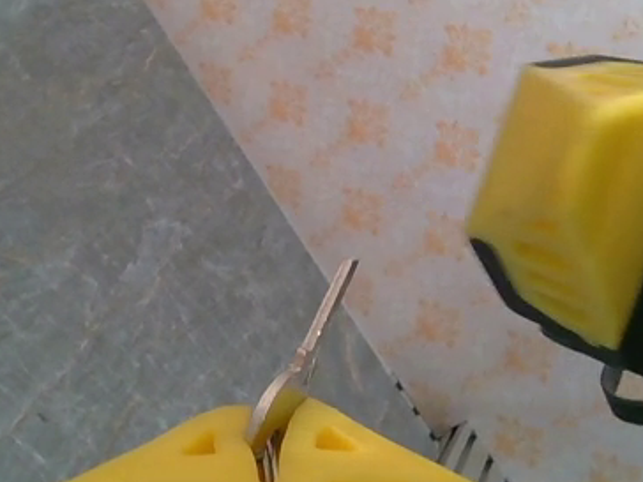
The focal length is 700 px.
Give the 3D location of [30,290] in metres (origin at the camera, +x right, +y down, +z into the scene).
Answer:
(-0.178, 0.031, 0.415)

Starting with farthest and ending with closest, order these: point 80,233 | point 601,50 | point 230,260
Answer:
point 601,50, point 230,260, point 80,233

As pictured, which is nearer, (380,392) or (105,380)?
(105,380)

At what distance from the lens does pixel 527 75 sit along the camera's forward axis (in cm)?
12.4

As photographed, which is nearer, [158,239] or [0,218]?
[0,218]

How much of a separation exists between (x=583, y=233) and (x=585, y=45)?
22.96 inches

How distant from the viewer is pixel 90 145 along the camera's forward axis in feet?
1.720

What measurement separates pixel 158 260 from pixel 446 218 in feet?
1.062

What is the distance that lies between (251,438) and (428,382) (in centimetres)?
70.9

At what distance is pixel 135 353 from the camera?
45.6 centimetres

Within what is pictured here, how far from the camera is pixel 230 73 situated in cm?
77.7

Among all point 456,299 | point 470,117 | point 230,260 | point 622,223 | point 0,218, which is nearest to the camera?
point 622,223

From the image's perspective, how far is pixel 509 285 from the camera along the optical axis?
0.139 meters

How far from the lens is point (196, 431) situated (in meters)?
0.084

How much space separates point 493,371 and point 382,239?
175 millimetres

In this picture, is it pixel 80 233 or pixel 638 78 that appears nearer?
pixel 638 78

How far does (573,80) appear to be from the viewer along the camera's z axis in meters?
0.118

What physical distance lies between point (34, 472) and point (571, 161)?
34.7 cm

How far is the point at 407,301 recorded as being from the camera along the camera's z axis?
2.483 feet

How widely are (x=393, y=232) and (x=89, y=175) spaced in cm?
34.7

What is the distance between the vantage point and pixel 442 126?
0.698 metres

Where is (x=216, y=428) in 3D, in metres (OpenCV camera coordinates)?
(-0.013, 0.023, 0.085)

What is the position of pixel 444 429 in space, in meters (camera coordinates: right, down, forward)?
(0.128, 0.199, 0.767)
